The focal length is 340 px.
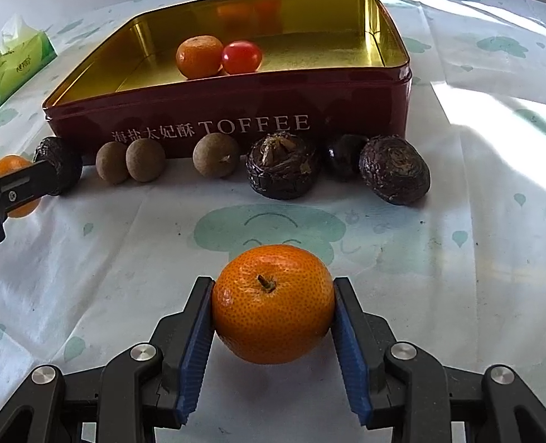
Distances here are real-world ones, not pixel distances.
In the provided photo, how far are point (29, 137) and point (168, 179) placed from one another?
0.636 ft

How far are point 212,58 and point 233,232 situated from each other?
15.9 centimetres

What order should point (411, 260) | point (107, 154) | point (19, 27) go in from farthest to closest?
point (19, 27)
point (107, 154)
point (411, 260)

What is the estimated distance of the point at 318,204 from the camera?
0.542 ft

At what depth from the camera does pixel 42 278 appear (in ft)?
0.527

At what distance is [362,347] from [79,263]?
151 mm

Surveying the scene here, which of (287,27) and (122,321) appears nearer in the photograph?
(122,321)

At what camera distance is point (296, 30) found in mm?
294

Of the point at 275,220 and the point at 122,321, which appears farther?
the point at 275,220

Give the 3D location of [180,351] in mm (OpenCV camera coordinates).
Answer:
(-22, 32, 78)

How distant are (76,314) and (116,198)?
0.247 ft

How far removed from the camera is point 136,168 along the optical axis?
183mm

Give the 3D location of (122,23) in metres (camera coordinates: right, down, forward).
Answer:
(-0.246, -0.318, 0.451)

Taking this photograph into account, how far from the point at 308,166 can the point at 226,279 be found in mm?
79

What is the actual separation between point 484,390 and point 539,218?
0.390 feet

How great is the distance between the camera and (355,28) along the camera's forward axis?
0.282 metres

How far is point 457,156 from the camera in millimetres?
171

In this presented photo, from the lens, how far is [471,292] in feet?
0.406

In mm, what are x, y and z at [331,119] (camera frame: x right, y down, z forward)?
(30, -52, 170)

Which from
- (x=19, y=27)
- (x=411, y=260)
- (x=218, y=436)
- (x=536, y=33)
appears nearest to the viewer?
(x=218, y=436)

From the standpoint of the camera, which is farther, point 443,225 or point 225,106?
point 225,106

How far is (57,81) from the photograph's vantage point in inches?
13.64

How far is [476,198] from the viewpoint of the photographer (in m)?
0.151
